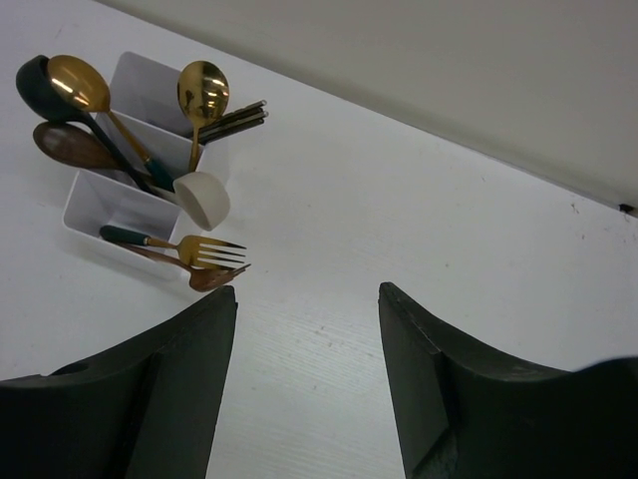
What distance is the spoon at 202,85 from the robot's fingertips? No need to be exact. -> About 211 mm
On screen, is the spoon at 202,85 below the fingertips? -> No
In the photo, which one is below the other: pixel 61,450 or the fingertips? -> Pixel 61,450
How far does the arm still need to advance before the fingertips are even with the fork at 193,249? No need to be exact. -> About 109 mm
